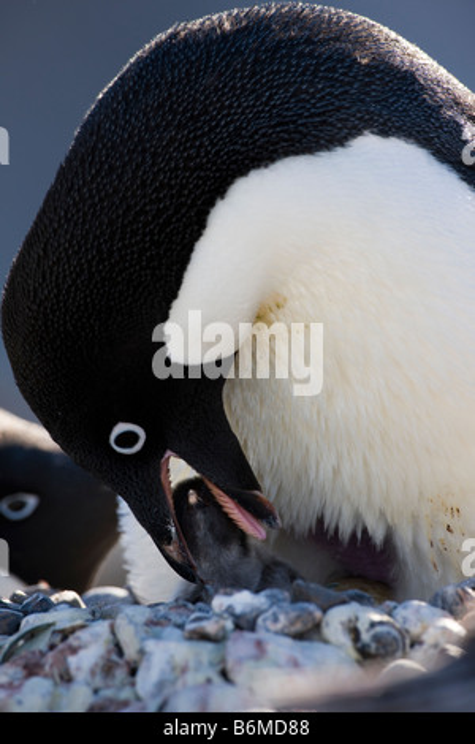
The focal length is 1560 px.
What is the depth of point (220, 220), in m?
0.765
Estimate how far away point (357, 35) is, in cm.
82.5
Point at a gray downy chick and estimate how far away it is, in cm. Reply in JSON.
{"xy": [224, 543], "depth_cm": 79.9}
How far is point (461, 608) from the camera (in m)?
0.663
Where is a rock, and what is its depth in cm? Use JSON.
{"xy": [284, 667], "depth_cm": 60.8}
